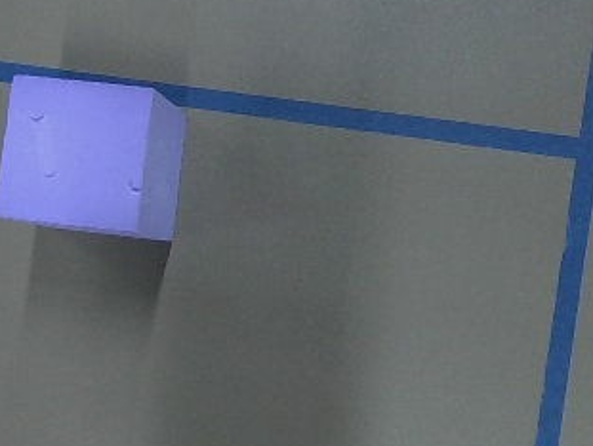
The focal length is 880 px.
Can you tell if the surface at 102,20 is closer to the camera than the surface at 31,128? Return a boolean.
False
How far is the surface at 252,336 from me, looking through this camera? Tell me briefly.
405 millimetres, roughly.
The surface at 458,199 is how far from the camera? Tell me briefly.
Somewhere near 401 millimetres.
